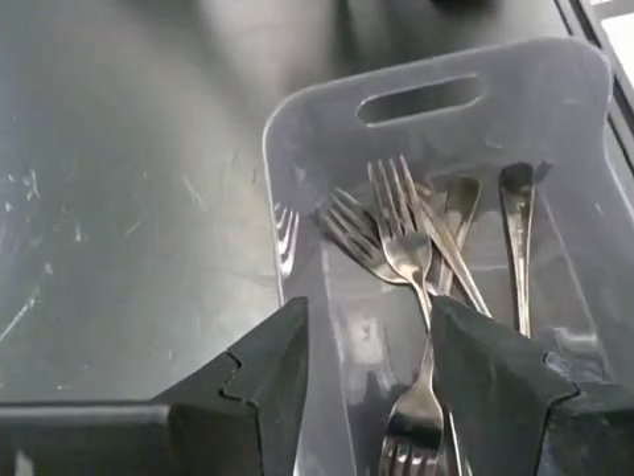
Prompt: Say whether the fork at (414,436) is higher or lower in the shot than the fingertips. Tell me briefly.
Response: In the shot, the fork at (414,436) appears lower than the fingertips.

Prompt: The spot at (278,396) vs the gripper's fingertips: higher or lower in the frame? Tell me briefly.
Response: In the frame, the spot at (278,396) appears lower than the gripper's fingertips.

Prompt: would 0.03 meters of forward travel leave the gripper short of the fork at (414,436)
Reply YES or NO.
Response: YES

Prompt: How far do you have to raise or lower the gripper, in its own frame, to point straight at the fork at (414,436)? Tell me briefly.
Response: Move 8.6 centimeters down.

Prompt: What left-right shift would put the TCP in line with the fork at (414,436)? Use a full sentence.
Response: The horizontal offset in the image from the tool tip to the fork at (414,436) is 2.5 centimeters to the right.

